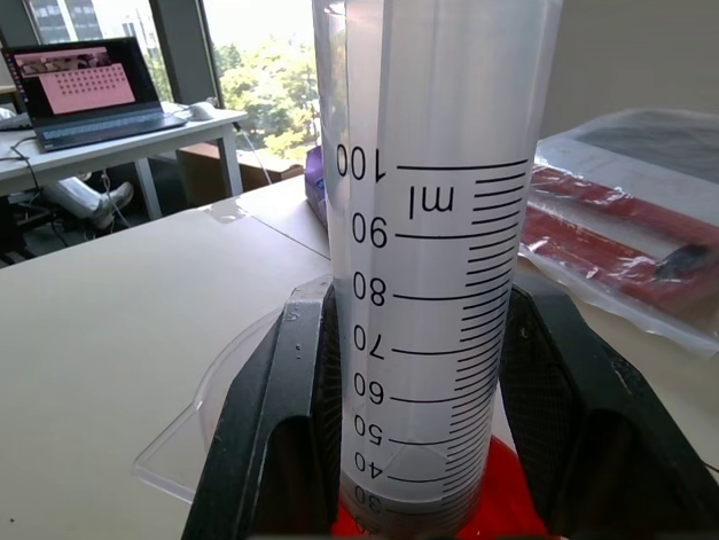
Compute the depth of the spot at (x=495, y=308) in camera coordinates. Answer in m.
0.075 m
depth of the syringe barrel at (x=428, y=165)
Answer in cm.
6.3 cm
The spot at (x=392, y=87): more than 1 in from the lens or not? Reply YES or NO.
YES
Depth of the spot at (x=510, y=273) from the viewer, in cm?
7.5 cm
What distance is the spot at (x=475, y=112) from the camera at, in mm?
61 mm
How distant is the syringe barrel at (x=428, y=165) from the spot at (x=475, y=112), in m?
0.009 m
